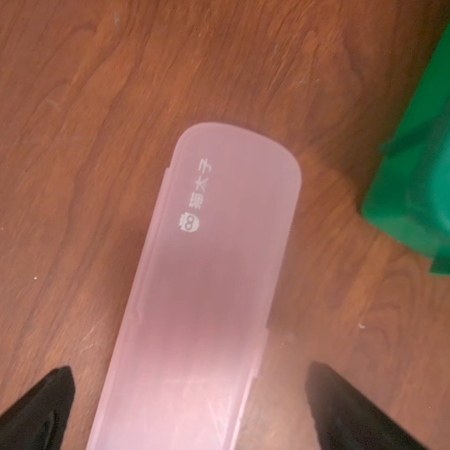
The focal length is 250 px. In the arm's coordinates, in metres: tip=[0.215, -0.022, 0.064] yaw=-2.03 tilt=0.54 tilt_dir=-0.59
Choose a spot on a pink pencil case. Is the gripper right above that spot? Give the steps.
Pink pencil case: at (194, 333)
Where the gripper would land: (187, 338)
Gap right in the picture ≈ 0.004 m
Gap up in the picture ≈ 0.002 m
Picture right, in the arm's axes = (cos(yaw), sin(yaw)) = (cos(-2.03), sin(-2.03)) = (-0.443, -0.896)
Picture up, in the arm's axes = (-sin(yaw), cos(yaw)) = (0.896, -0.443)
Move = gap right × picture right + gap up × picture up = 0.004 × (-0.443, -0.896) + 0.002 × (0.896, -0.443) = (0.000, -0.004) m
Target = tip + move = (0.215, -0.022) + (0.000, -0.004) = (0.215, -0.026) m
Distance to move = √(0.000² + (-0.004)²) = 0.004 m
Lined up (within 0.02 m)? 0.004 < 0.02, so yes
